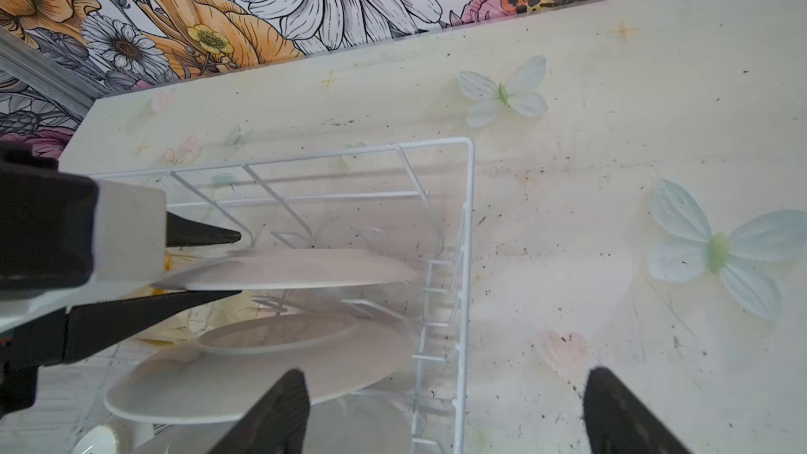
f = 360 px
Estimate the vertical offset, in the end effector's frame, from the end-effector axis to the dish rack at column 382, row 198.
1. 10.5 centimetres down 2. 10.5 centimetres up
1

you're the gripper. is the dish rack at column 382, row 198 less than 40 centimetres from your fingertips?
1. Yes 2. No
1

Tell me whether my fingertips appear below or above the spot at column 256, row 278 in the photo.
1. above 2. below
2

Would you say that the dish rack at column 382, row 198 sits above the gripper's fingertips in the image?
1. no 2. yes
2

